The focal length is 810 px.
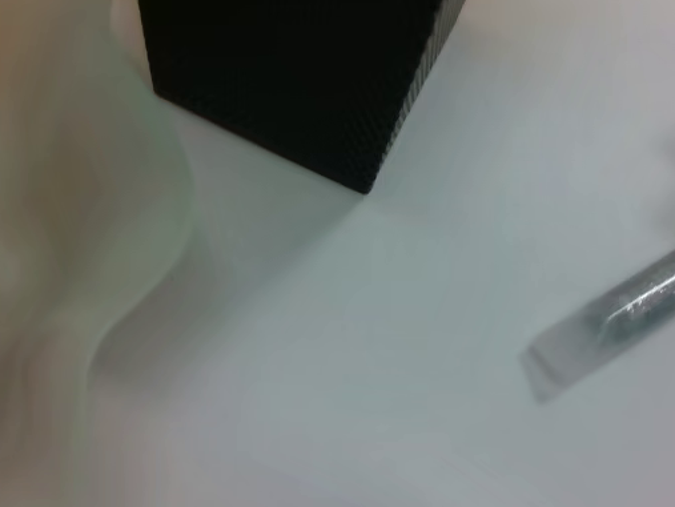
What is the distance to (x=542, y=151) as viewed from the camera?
0.26 metres

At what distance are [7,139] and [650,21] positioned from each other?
20.8 cm

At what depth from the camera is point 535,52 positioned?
0.880ft

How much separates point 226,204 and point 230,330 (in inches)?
1.51

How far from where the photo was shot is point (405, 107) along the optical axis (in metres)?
0.21

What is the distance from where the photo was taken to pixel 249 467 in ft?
0.69

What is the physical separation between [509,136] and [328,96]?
8.0 centimetres

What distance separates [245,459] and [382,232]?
0.08m

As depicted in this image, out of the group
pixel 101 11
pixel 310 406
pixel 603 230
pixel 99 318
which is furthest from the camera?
pixel 603 230

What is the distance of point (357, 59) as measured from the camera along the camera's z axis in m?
0.18

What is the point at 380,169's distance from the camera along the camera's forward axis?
232 mm

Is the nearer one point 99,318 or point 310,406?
point 99,318

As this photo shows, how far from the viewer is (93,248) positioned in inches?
7.58

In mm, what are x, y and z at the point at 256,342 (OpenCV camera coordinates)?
(-22, 25, 224)

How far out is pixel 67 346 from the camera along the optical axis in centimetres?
17.1

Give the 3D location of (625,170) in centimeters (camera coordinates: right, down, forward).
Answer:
(9.0, -2.6, 25.5)

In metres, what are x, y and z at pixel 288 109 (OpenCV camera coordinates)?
(-0.013, -0.038, 0.212)

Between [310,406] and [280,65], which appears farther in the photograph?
[310,406]

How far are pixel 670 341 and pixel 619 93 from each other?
83 millimetres

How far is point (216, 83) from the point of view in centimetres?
21.5

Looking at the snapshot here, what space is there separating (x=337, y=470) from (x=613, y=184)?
123 millimetres

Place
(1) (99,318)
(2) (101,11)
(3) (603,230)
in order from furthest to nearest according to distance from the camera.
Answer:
1. (3) (603,230)
2. (2) (101,11)
3. (1) (99,318)

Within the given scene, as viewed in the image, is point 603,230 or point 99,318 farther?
point 603,230
